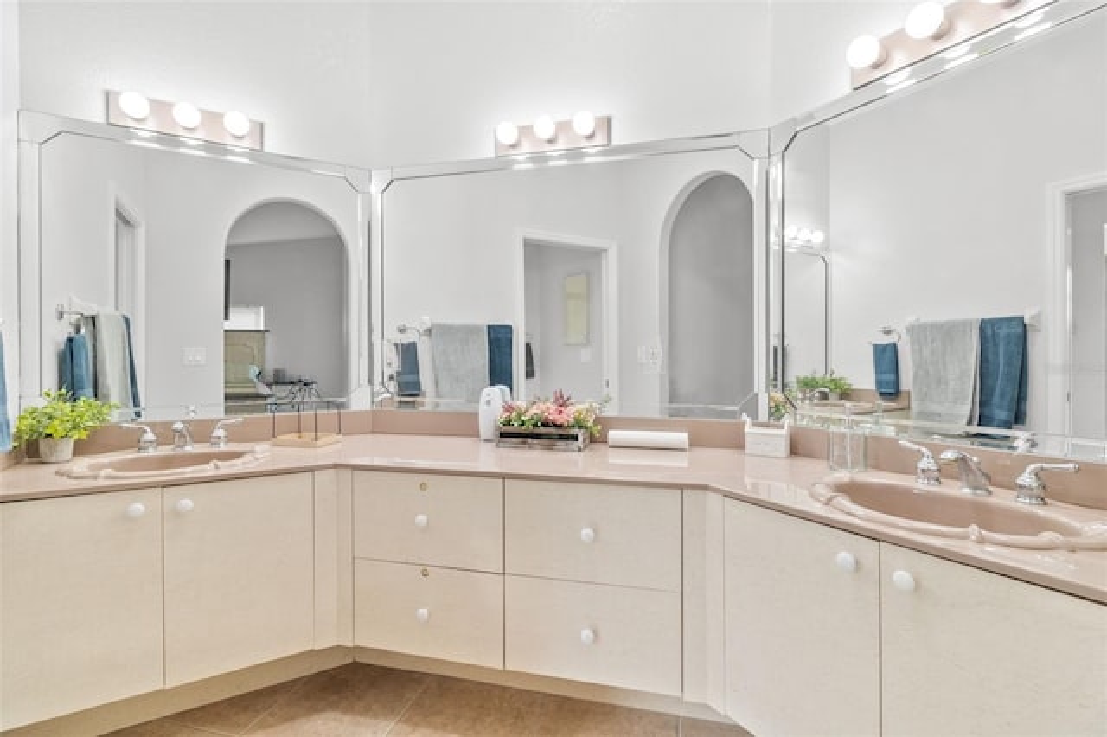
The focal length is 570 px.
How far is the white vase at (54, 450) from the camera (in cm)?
176.2
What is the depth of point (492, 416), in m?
2.172
